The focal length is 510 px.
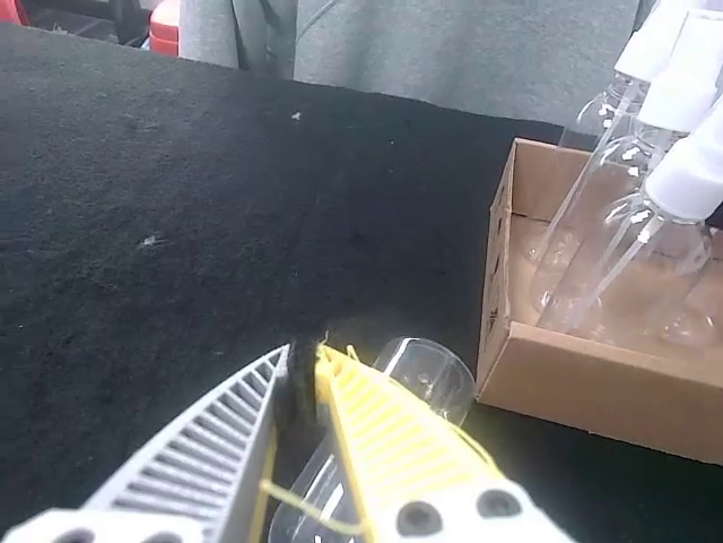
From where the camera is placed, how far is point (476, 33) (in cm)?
59.6

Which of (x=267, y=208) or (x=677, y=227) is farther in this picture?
(x=267, y=208)

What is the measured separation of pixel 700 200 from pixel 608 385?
7.7 cm

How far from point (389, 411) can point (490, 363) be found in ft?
0.414

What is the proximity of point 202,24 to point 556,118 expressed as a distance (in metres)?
0.462

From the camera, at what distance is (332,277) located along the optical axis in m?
0.286

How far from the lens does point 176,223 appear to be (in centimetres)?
30.6

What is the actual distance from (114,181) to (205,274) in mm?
105

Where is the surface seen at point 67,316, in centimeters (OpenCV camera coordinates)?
(-13.7, 2.5, 25.0)

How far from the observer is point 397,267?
0.297m

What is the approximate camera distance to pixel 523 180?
326mm

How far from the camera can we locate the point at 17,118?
1.219 feet

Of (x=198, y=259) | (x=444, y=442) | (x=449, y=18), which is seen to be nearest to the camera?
(x=444, y=442)

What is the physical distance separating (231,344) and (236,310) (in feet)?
0.071

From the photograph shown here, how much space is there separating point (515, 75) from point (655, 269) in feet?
1.568

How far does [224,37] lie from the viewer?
667 millimetres

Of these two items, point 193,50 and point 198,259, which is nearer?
point 198,259

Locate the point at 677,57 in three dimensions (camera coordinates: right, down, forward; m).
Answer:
(0.133, -0.084, 0.207)

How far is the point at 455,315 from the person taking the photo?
274 millimetres

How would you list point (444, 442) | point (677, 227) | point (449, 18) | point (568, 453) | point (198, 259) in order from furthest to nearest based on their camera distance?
point (449, 18), point (198, 259), point (568, 453), point (677, 227), point (444, 442)

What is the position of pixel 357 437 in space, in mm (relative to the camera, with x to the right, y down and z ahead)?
(2, 33, 99)

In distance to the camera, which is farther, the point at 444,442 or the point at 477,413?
the point at 477,413

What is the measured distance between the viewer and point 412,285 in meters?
0.287
